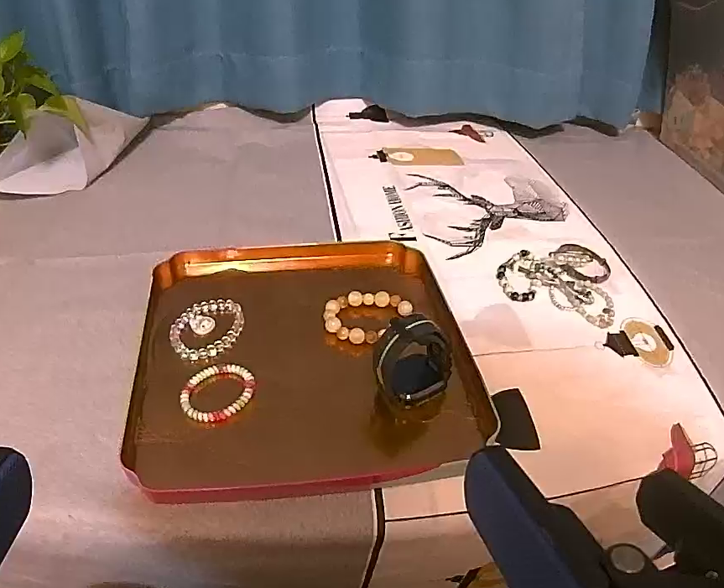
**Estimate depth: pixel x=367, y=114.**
33.4 inches

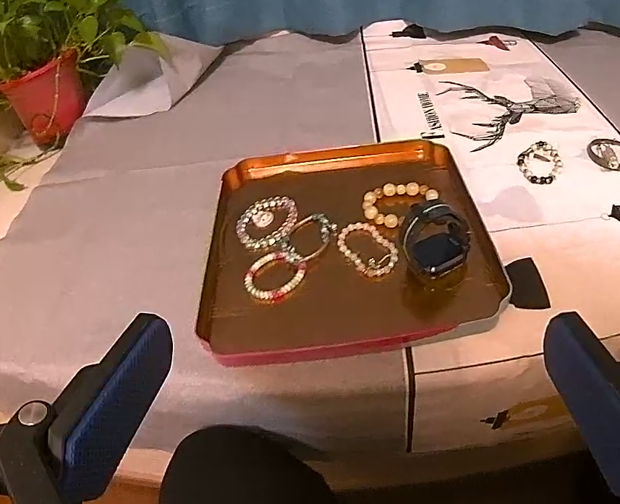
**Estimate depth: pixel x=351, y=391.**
12.6 inches

